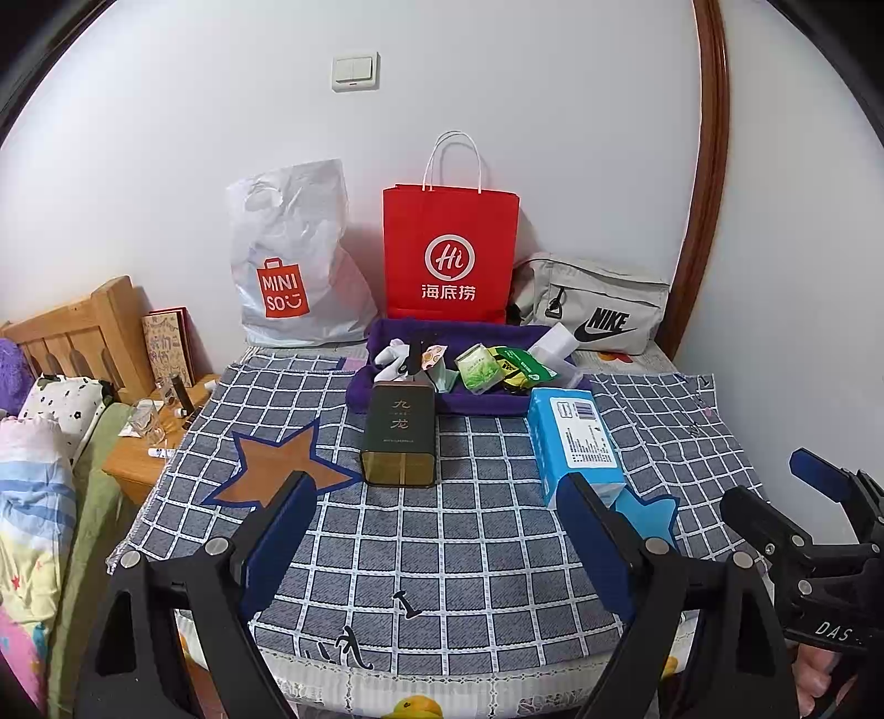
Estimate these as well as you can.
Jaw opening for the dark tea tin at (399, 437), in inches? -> 3.0in.
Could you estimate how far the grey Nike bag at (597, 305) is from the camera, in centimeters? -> 59.0cm.
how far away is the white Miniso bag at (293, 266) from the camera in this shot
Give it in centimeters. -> 46.6cm.
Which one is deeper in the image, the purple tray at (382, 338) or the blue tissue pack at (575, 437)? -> The purple tray.
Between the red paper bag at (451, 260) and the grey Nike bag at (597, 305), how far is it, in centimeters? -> 29.2cm.
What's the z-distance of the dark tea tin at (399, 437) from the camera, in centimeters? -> 35.4cm.
